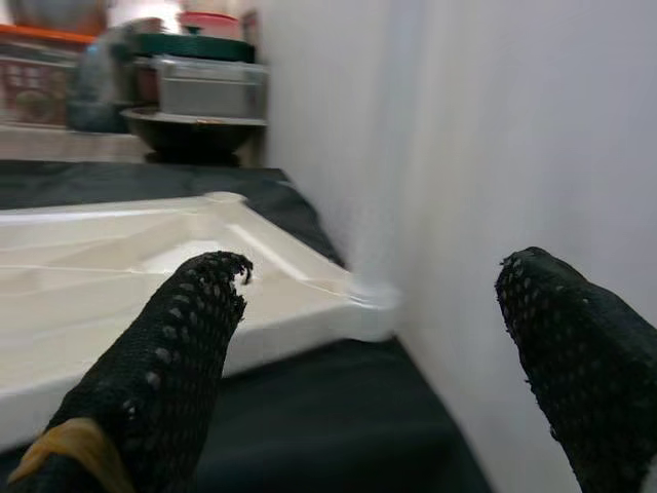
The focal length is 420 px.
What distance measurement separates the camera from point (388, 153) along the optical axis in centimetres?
29.4

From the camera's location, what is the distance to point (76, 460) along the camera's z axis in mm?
54

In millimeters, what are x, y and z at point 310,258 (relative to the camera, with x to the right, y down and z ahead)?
(-21, 19, 471)

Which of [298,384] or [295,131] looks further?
[295,131]

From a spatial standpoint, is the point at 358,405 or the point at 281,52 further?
the point at 281,52

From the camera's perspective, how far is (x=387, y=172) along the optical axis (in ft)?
0.983

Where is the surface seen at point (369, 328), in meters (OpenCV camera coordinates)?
(0.032, 0.071, 0.341)

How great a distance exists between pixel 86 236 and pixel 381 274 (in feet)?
1.158

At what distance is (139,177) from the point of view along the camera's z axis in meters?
0.852

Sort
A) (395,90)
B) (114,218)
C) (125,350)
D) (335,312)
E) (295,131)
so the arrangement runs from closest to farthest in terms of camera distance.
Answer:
(125,350) → (395,90) → (335,312) → (114,218) → (295,131)

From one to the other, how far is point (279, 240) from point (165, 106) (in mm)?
677

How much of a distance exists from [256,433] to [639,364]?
0.246 meters

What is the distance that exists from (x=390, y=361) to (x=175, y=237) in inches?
11.98

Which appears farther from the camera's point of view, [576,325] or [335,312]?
[335,312]

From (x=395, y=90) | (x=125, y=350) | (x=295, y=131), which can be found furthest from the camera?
(x=295, y=131)

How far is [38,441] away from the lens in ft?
0.187

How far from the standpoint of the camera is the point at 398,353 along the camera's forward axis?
0.345 metres

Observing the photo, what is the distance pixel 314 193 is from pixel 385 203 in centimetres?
44.8

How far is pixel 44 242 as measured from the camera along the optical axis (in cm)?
46.0

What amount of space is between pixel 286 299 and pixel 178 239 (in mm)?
200

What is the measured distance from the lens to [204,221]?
21.96 inches

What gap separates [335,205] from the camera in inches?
25.77

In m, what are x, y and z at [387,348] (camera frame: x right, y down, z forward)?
(0.048, 0.089, 0.348)
